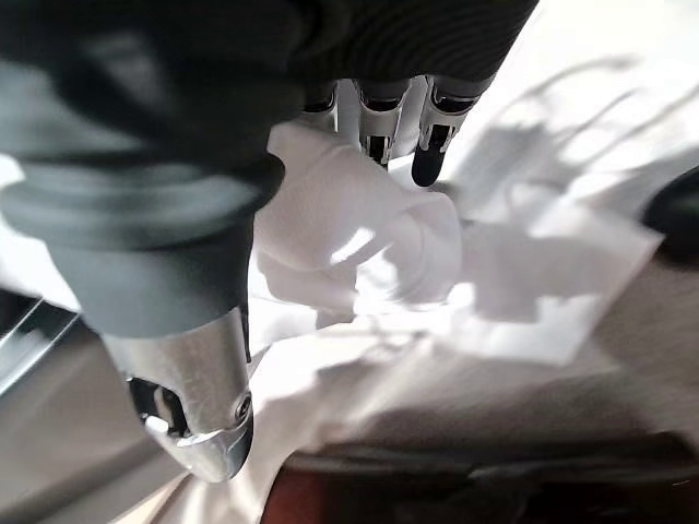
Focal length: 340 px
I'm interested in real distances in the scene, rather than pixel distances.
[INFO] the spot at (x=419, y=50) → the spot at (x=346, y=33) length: 0.8 inches
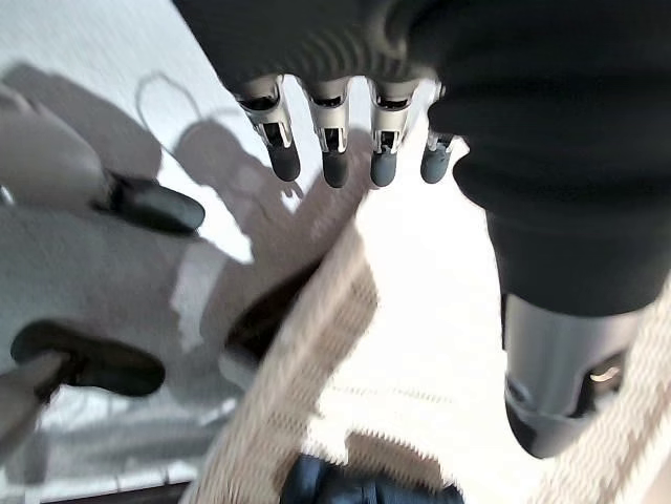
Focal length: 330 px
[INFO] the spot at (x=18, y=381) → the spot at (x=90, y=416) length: 8.5 inches
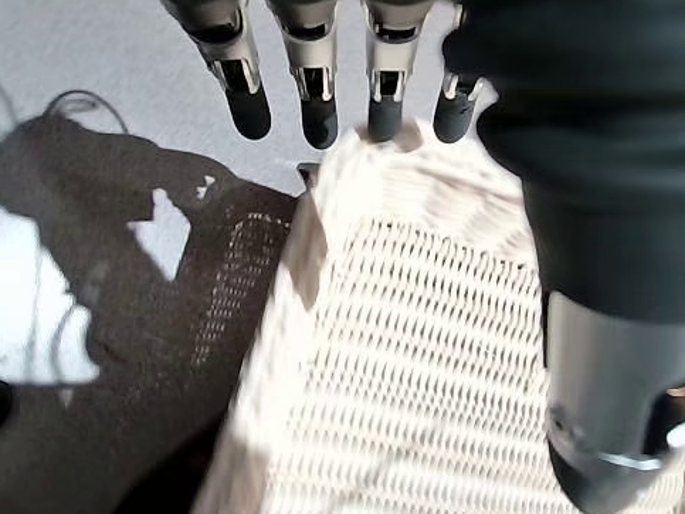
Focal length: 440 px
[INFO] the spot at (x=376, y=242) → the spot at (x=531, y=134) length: 7.3 inches
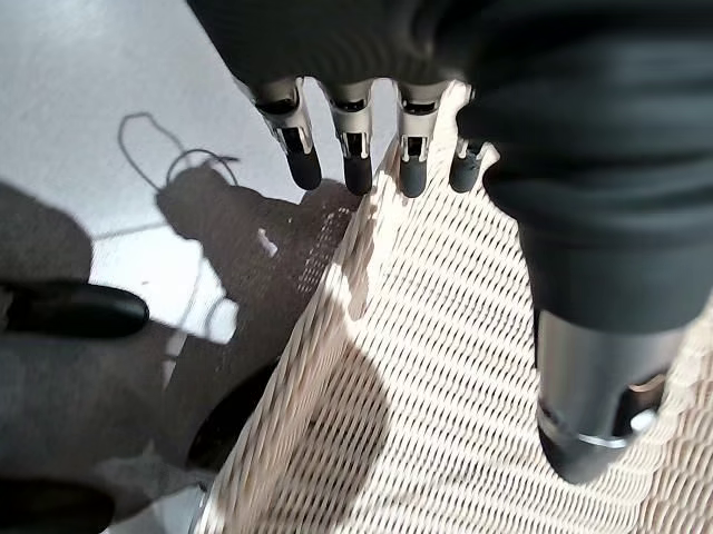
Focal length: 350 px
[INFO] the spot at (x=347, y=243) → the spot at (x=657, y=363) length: 5.0 inches
